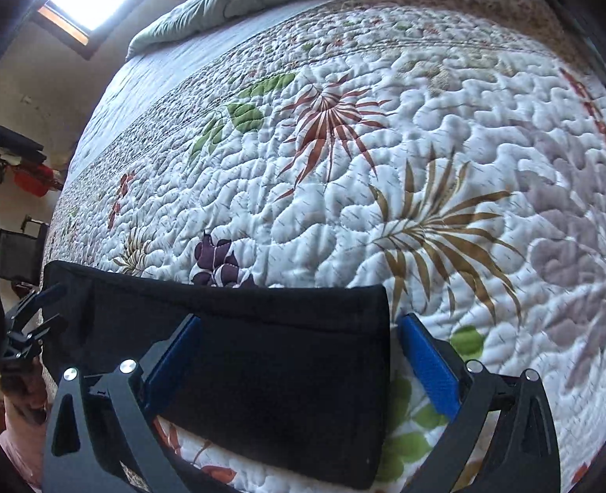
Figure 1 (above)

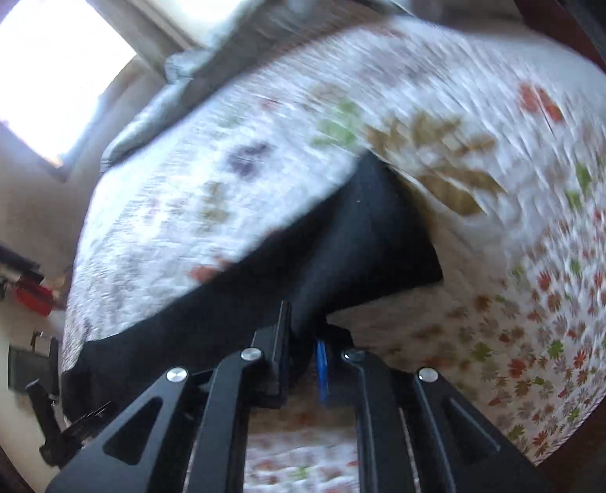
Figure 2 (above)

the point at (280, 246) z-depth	18.2 centimetres
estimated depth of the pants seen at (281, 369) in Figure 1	11.4 centimetres
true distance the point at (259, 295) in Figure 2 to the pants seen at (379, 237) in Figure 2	9.8 centimetres
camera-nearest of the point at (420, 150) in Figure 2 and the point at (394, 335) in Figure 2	the point at (394, 335) in Figure 2
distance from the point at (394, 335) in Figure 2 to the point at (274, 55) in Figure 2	65.2 centimetres
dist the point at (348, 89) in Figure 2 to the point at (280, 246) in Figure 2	22.5 centimetres
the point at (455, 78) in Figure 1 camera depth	12.3 centimetres
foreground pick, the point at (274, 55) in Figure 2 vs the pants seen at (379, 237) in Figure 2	the pants seen at (379, 237) in Figure 2
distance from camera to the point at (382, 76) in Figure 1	14.9 centimetres
